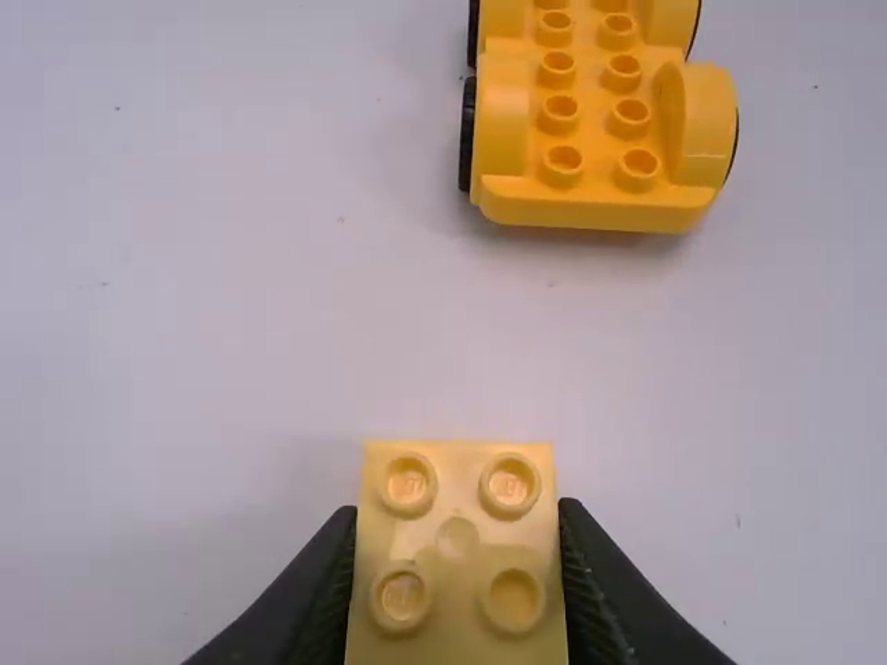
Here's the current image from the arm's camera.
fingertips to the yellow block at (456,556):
14 millimeters
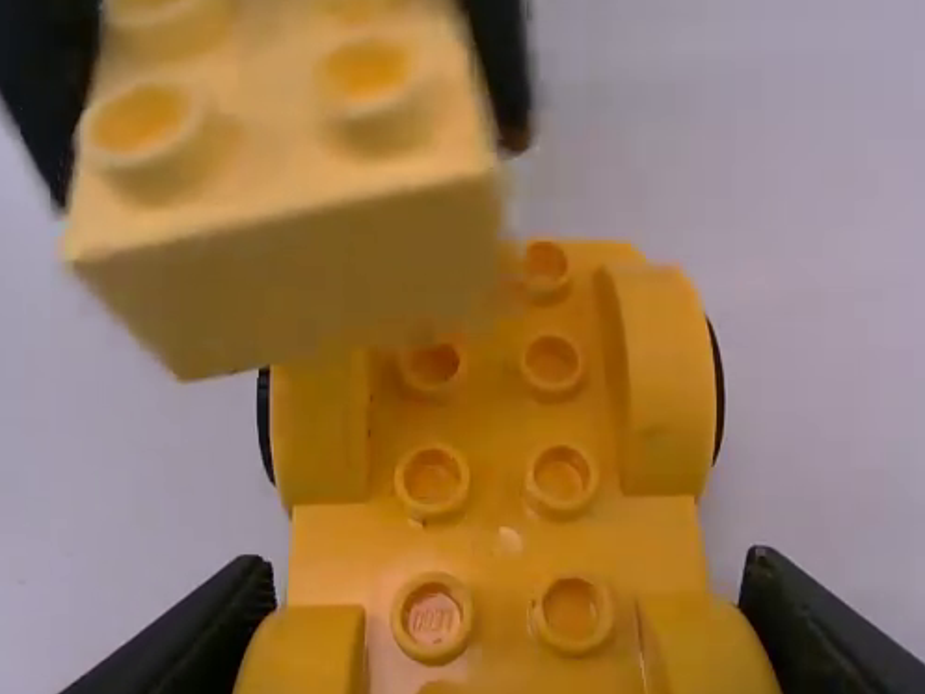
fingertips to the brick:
65 millimeters
